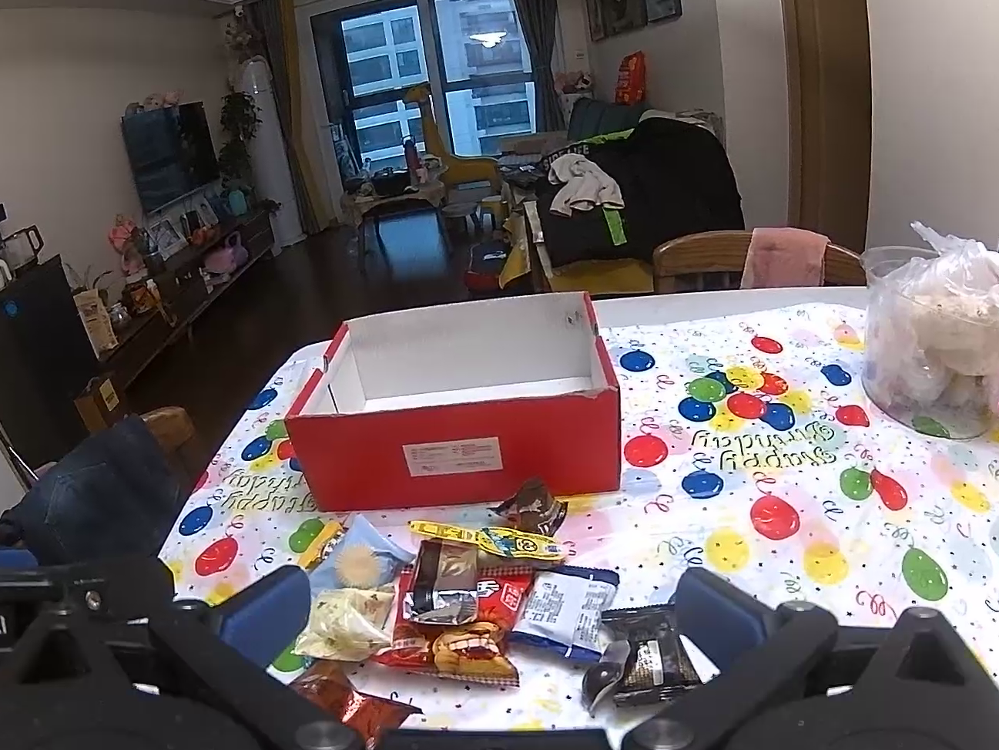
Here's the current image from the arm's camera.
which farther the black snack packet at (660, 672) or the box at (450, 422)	the box
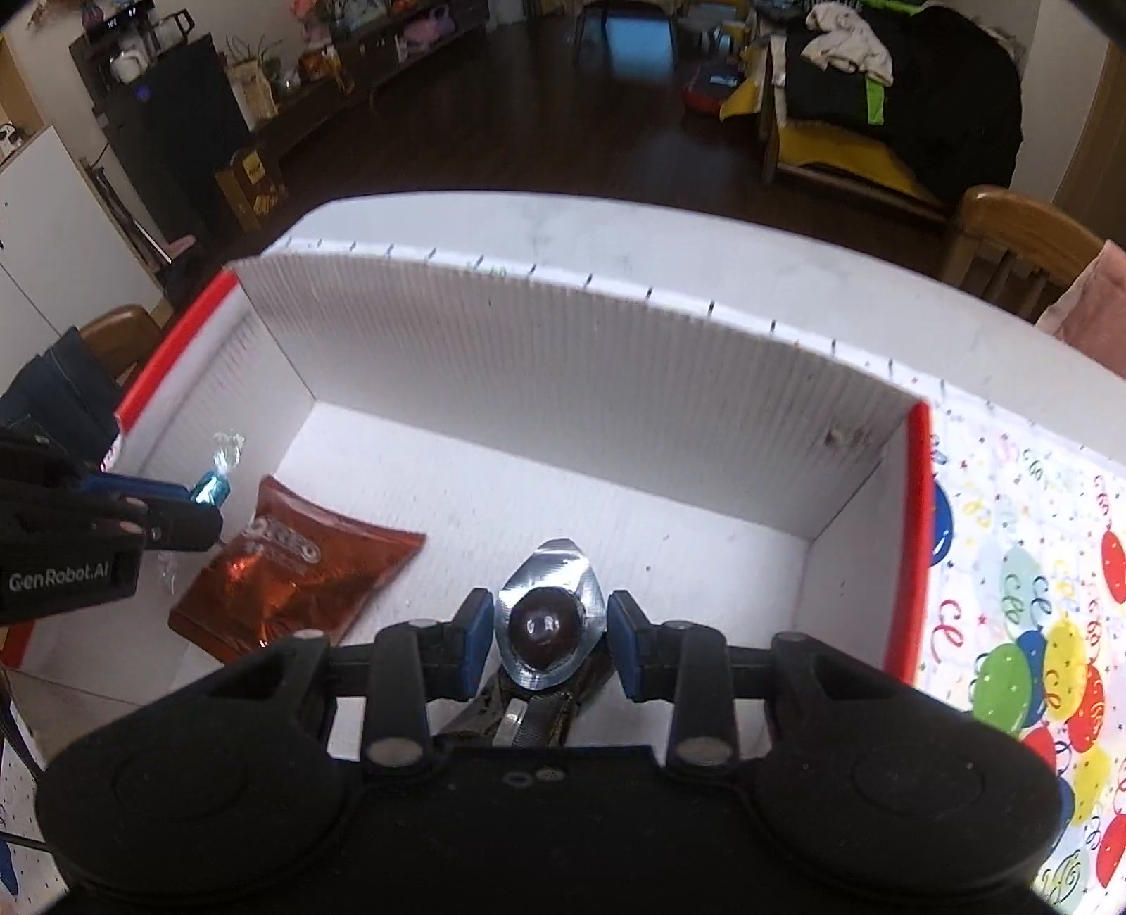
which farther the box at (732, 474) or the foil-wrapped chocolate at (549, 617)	the box
